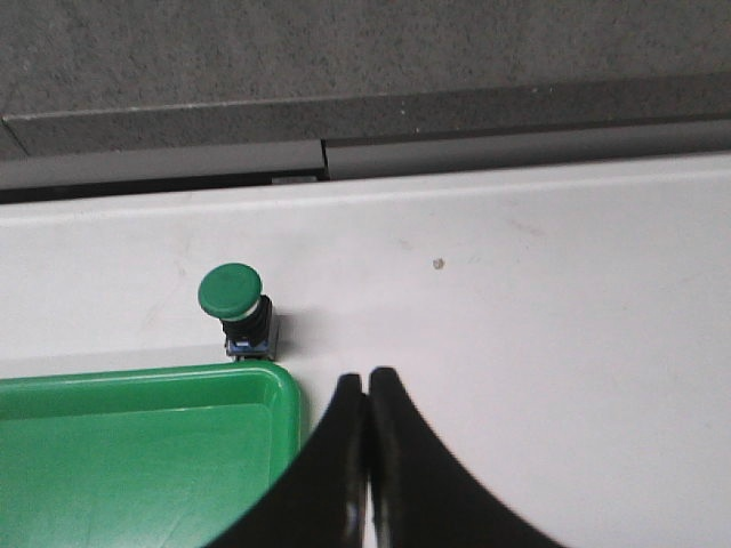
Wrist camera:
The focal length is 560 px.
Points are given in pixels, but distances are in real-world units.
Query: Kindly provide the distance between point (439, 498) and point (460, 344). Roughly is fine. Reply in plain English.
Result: roughly 13 inches
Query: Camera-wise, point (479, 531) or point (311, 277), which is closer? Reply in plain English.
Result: Point (479, 531), I think.
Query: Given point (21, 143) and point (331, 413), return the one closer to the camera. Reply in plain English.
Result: The closer one is point (331, 413).
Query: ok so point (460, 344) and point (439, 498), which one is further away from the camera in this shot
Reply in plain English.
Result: point (460, 344)
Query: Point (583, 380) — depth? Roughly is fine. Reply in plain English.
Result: Estimated at 15 inches.
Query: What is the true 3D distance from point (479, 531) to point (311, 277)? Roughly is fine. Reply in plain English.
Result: Somewhere around 15 inches.
